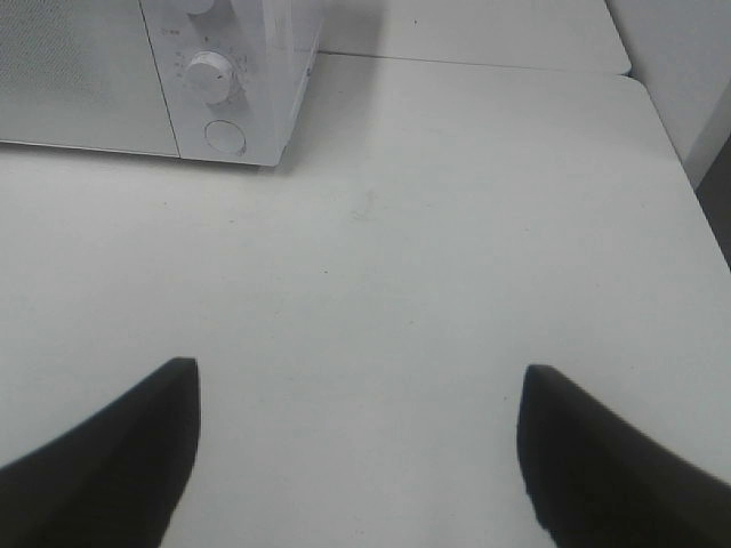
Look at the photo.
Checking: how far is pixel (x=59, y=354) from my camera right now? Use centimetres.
Its depth is about 40.0 centimetres.

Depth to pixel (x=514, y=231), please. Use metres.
Its depth is about 0.494 metres.

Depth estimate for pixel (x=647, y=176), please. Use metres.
Close to 0.551 metres.

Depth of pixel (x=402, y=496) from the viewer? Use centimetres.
Depth: 33.6 centimetres.

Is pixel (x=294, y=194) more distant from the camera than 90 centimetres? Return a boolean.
False

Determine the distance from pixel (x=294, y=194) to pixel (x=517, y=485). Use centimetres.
The distance is about 30.5 centimetres.

